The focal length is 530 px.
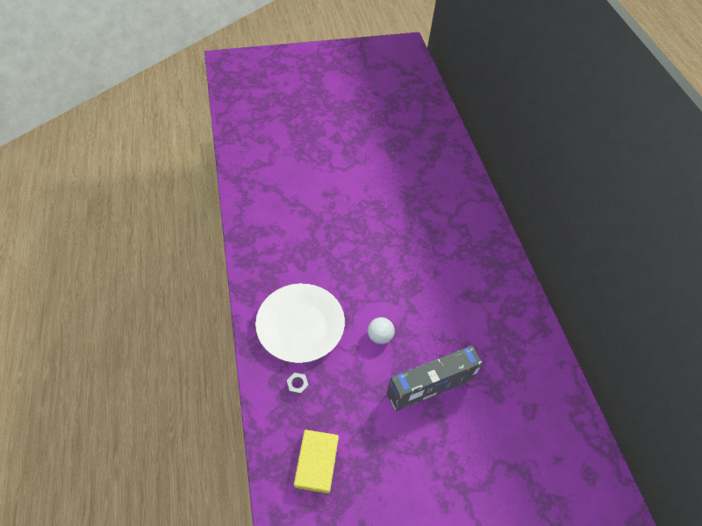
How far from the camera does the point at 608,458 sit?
3.394ft

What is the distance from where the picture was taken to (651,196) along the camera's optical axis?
918 millimetres

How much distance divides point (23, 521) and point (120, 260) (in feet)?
3.38

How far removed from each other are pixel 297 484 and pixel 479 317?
530 mm

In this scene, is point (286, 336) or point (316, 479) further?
point (286, 336)

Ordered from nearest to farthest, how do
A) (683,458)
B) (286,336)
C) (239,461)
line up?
1. (683,458)
2. (286,336)
3. (239,461)

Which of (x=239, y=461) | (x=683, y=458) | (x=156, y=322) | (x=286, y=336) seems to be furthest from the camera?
(x=156, y=322)

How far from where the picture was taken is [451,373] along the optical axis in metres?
1.02

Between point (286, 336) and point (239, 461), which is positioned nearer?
point (286, 336)

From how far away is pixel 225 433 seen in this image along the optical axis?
1.92m

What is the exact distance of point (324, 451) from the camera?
0.99 metres

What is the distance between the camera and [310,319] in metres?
1.17

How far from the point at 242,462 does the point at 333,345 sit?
98.1cm

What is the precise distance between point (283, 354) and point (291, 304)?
12.7 centimetres

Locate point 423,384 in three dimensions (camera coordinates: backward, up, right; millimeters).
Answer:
(-1007, -229, 137)

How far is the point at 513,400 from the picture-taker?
1093 mm

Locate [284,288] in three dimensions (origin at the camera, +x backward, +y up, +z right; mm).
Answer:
(-1190, -58, -148)

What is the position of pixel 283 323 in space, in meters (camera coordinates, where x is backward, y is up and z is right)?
(-1.164, -0.131, -0.146)

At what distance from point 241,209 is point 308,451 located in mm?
627

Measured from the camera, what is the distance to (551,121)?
118.4cm

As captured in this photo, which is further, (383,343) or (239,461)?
(239,461)

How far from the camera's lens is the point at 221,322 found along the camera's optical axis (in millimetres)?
2173

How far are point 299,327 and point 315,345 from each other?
0.06 m
